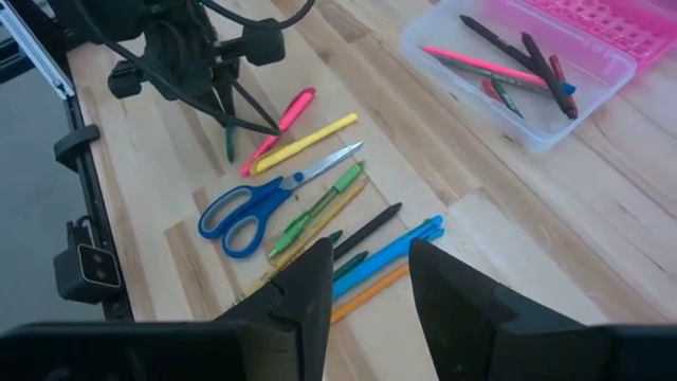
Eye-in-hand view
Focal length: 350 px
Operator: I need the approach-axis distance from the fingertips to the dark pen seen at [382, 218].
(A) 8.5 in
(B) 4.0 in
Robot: (A) 8.5 in
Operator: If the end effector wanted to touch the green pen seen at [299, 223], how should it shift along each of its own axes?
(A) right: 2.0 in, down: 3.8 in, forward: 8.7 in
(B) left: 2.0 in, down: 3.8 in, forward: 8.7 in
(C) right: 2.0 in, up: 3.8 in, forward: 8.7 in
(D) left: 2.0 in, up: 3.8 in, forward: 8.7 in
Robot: (B) left: 2.0 in, down: 3.8 in, forward: 8.7 in
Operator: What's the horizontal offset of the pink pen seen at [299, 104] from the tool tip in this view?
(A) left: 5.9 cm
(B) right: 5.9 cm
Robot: (A) left: 5.9 cm
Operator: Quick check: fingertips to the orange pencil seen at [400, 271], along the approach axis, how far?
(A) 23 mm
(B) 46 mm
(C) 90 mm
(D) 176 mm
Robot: (D) 176 mm
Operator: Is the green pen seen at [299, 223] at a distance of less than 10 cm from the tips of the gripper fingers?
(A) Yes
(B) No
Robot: (B) No
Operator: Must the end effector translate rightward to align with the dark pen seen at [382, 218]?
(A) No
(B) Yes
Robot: (B) Yes
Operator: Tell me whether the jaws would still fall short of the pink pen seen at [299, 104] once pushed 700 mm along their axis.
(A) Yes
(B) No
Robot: (B) No
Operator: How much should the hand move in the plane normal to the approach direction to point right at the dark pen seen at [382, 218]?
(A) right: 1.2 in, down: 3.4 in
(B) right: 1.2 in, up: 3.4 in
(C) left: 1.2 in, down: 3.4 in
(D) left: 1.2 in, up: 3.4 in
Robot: (A) right: 1.2 in, down: 3.4 in
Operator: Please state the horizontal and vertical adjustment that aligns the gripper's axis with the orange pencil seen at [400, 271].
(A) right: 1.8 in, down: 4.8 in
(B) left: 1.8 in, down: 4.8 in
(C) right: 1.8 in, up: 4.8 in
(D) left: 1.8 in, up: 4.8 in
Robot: (A) right: 1.8 in, down: 4.8 in
